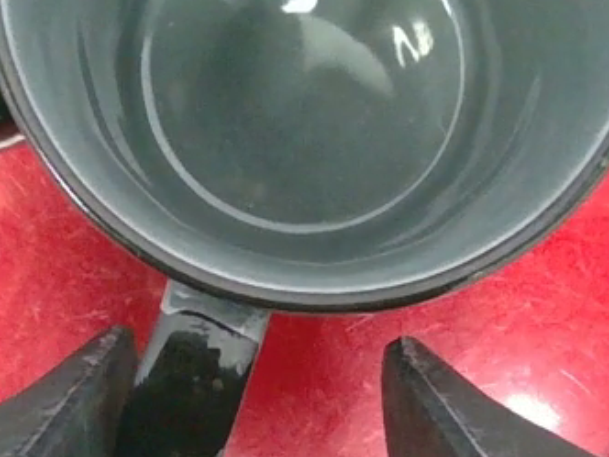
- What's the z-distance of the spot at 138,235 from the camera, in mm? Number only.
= 102
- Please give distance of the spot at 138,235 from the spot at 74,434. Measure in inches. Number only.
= 1.0
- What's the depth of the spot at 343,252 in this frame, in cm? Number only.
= 11.5
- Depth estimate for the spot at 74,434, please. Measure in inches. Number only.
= 3.9
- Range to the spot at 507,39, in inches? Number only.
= 5.1
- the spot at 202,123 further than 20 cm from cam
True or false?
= False.
